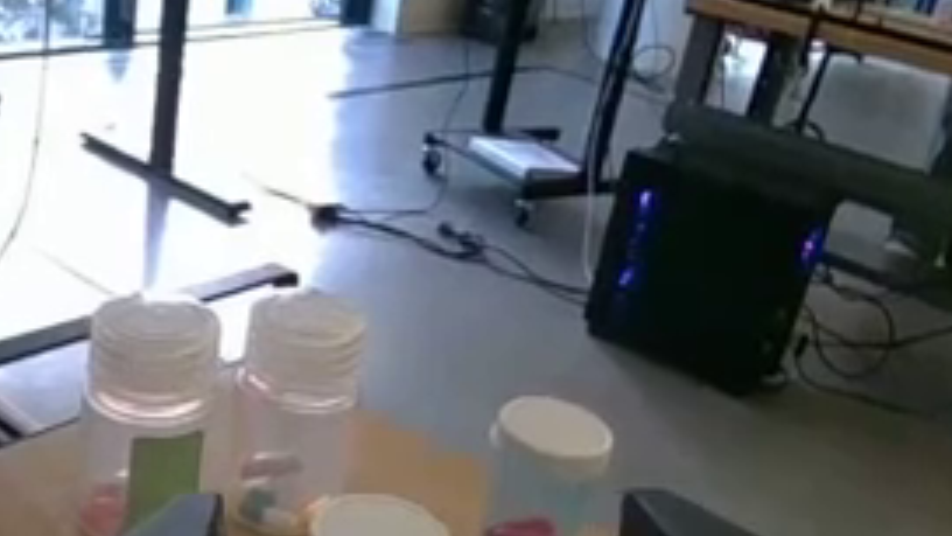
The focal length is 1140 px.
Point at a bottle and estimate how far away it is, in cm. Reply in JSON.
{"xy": [292, 387], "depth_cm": 29.4}
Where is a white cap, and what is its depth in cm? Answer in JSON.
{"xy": [547, 425], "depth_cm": 25.9}
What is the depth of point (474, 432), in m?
2.394
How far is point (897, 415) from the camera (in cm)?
275.3
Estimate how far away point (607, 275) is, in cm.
288.3
